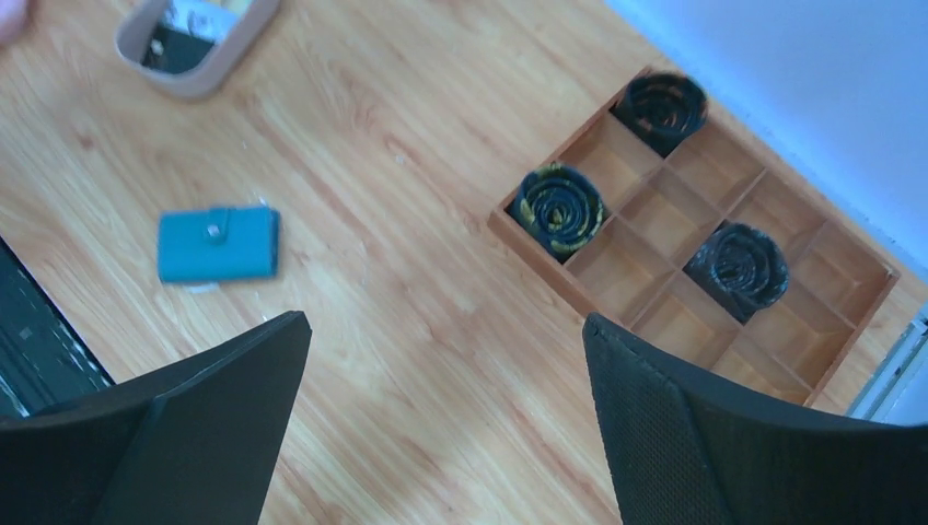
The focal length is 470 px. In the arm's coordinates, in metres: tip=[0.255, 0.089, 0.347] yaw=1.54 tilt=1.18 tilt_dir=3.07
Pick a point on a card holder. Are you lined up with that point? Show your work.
Card holder: pixel (217, 241)
Where the gripper would land, going straight down: (418, 383)
Error right in the picture ≈ -0.196 m
Error up in the picture ≈ 0.127 m
Picture right, in the arm's axes = (cos(yaw), sin(yaw)) = (cos(1.54), sin(1.54)) = (0.031, 1.000)
Picture up, in the arm's axes = (-sin(yaw), cos(yaw)) = (-1.000, 0.031)
Move = error right * picture right + error up * picture up = -0.196 * (0.031, 1.000) + 0.127 * (-1.000, 0.031) = (-0.133, -0.192) m
Target = tip + move = (0.255, 0.089) + (-0.133, -0.192) = (0.122, -0.103) m
Length of the move = sqrt((-0.133)^2 + (-0.192)^2) = 0.234 m
Lined up (within 0.02 m)? 0.234 >= 0.02, so no
